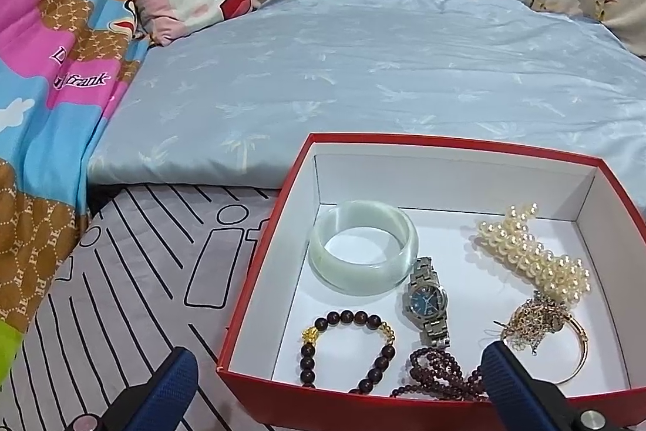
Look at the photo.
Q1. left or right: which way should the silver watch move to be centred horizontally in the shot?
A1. Left.

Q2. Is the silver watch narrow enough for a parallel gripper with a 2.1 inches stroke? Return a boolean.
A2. True

